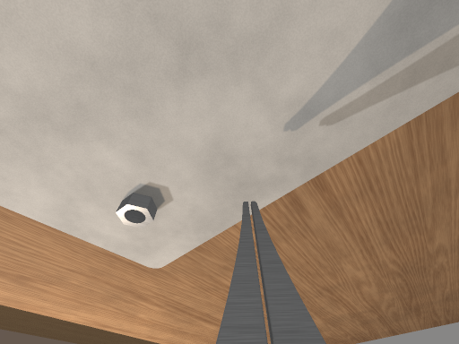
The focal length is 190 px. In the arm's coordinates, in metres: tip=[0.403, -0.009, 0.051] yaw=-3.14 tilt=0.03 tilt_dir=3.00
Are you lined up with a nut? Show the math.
Nut: at (134, 215)
Spot straight below the gripper: (242, 166)
Error right in the picture ≈ -0.094 m
Error up in the picture ≈ -0.045 m
Picture right, in the arm's axes = (cos(yaw), sin(yaw)) = (cos(-3.14), sin(-3.14)) = (-1.000, -0.002)
Picture up, in the arm's axes = (-sin(yaw), cos(yaw)) = (0.002, -1.000)
Move = error right * picture right + error up * picture up = -0.094 * (-1.000, -0.002) + (-0.045) * (0.002, -1.000) = (0.094, 0.045) m
Target = tip + move = (0.403, -0.009) + (0.094, 0.045) = (0.497, 0.036) m
Distance to move = sqrt(0.094^2 + 0.045^2) = 0.104 m
Lined up (within 0.02 m)? 0.104 >= 0.02, so no
